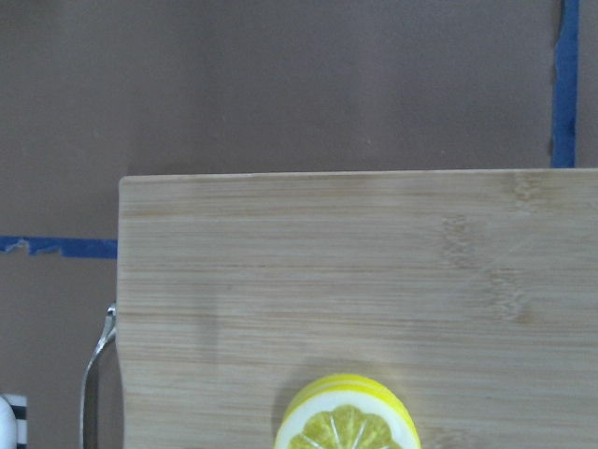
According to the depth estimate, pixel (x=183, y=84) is 22 cm from the camera.
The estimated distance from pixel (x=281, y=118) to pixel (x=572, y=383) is 18 cm.
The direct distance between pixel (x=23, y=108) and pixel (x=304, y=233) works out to 17 cm.
